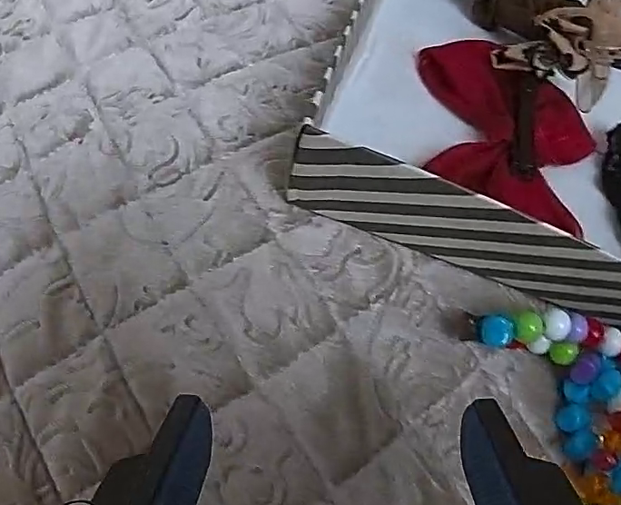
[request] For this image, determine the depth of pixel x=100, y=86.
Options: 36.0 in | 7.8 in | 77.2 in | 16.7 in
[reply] 7.8 in
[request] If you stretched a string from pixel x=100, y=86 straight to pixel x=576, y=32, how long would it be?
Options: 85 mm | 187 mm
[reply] 187 mm
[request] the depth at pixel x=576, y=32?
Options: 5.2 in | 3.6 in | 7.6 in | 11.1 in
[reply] 7.6 in
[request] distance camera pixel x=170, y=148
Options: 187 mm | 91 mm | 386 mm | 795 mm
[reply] 187 mm
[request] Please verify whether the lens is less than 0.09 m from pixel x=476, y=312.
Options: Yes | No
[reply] No
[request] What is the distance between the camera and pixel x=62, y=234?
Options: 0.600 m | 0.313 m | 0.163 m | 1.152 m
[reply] 0.163 m
